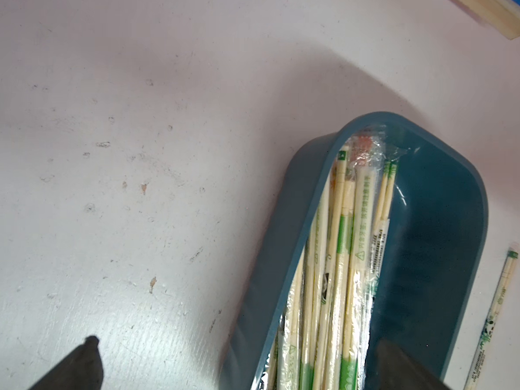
(1) Quick sanity check: is the storage box @ 450,219 closer than 10 cm to the end effector tips?
Solution: No
